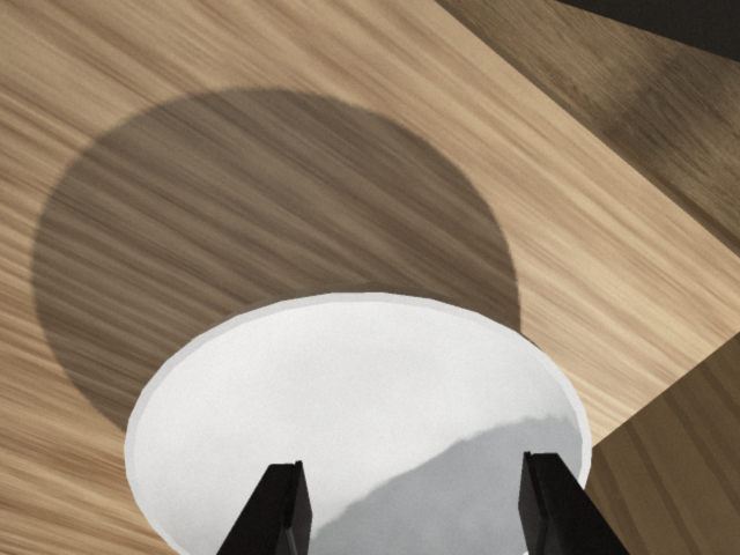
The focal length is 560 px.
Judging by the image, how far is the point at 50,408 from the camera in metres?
0.225

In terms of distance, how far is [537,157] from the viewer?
6.71 inches

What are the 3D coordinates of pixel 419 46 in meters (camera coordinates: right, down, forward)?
(0.014, -0.064, 0.154)

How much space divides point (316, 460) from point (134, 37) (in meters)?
0.169

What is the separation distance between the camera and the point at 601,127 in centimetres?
97.8

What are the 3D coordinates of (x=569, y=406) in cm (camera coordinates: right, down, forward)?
(6.5, 4.2, 17.7)

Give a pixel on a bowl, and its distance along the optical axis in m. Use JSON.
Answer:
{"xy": [359, 420], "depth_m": 0.223}

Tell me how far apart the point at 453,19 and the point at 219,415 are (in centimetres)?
15.9

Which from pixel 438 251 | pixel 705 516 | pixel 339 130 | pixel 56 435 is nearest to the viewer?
pixel 339 130

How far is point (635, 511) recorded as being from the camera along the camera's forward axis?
562 mm

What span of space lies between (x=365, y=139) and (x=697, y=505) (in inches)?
20.84

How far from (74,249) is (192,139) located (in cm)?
5.8

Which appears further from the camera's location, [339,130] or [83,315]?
[83,315]

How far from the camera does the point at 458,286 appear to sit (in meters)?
0.195

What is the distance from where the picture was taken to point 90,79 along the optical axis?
0.524 ft

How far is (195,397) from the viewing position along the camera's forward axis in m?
0.199

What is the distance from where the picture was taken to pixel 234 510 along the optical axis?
8.93 inches

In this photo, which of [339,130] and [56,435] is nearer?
[339,130]
